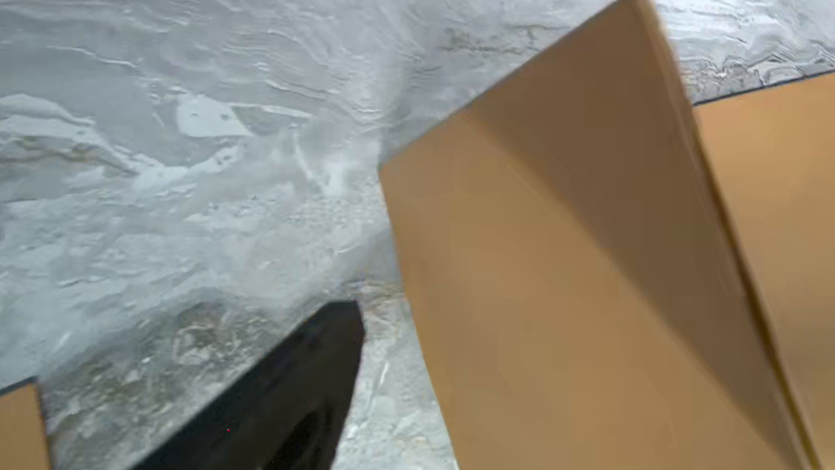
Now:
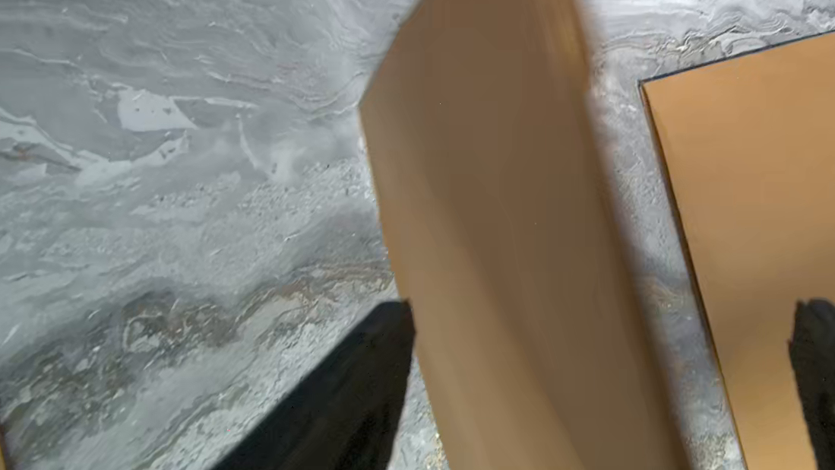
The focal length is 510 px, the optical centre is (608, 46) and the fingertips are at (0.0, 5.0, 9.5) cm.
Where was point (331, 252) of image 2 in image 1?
[380, 269]
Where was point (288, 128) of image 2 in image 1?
[342, 140]
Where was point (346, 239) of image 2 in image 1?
[394, 256]
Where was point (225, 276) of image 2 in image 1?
[275, 289]
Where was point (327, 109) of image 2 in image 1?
[379, 122]
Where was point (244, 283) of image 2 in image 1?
[294, 297]
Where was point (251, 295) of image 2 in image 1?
[301, 309]
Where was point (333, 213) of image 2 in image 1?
[383, 228]
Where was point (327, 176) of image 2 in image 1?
[378, 190]
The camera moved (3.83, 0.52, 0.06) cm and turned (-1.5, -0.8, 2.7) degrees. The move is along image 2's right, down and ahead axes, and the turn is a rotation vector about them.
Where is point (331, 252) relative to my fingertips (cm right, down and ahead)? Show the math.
Match in image 1: (380, 269)
Lens distortion: small
With the camera's turn undone = (380, 269) rotated by (1.5, 0.8, -2.7) degrees = (401, 262)
Disparity in x = 401 - 331 = 70 px
Pixels from centre = 401 - 608 = -207 px
Depth = (focal length * move right - pixels from centre * move ahead) / disparity = (510 * 3.83 - (-207) * 0.06) / 70 = (1953.3 - (-12.42)) / 70 = 1965.72 / 70 = 28.1 cm
Right of the camera: about -15.3 cm
Down from the camera: about 10.6 cm
Offset = (right, down, depth) - fingertips = (-15.3, 10.6, 28.1) - (0.0, 5.0, 9.5) = (-15.3, 5.6, 18.6) cm
Between the fingers? no
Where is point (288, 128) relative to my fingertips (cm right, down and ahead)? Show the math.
Match in image 1: (342, 140)
Lens distortion: small
With the camera's turn undone = (342, 140) rotated by (1.5, 0.8, -2.7) degrees = (357, 138)
Disparity in x = 357 - 288 = 69 px
Pixels from centre = 357 - 608 = -251 px
Depth = (focal length * move right - pixels from centre * move ahead) / disparity = (510 * 3.83 - (-251) * 0.06) / 69 = (1953.3 - (-15.06)) / 69 = 1968.36 / 69 = 28.5 cm
Right of the camera: about -17.8 cm
Down from the camera: about 4.3 cm
Offset = (right, down, depth) - fingertips = (-17.8, 4.3, 28.5) - (0.0, 5.0, 9.5) = (-17.8, -0.7, 19.0) cm
Between the fingers? no
